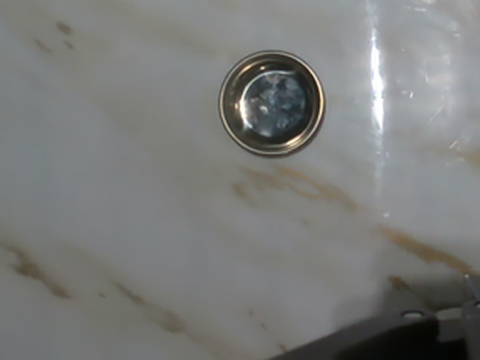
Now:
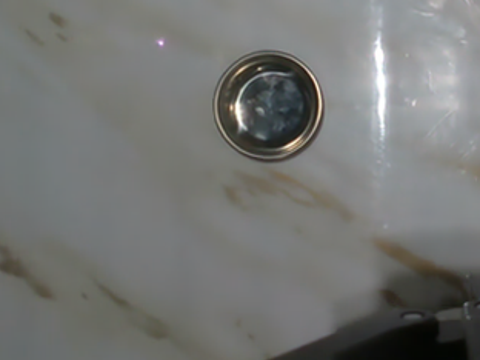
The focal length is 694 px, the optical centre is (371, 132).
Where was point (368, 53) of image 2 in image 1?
[365, 49]
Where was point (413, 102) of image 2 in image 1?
[410, 94]
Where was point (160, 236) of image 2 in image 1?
[171, 233]
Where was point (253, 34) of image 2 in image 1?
[253, 35]
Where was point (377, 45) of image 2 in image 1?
[373, 42]
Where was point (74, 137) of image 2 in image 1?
[84, 141]
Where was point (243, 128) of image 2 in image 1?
[248, 126]
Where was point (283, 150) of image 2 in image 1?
[287, 145]
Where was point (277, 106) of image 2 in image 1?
[280, 104]
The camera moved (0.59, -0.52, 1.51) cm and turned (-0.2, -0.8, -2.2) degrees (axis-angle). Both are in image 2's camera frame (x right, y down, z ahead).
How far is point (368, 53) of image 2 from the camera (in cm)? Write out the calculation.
Same point in image 1: (365, 49)
Lens distortion: small
Corrected for the turn = (365, 49) rotated by (0.2, 0.8, 2.2) degrees = (378, 47)
Shift in x = 378 - 368 = 10 px
Pixels from centre = 378 - 371 = 7 px
Depth = (focal length * move right - pixels from centre * move ahead) / shift = (694 * 0.59 - 7 * 1.51) / 10 = (409.46 - 10.57) / 10 = 398.89 / 10 = 39.9 cm
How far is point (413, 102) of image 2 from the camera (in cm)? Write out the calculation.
Same point in image 1: (410, 94)
Lens distortion: small
Corrected for the turn = (410, 94) rotated by (0.2, 0.8, 2.2) degrees = (421, 93)
Shift in y = 93 - 102 = -9 px, too small to triangulate
Depth by eye ~ 39.4 cm
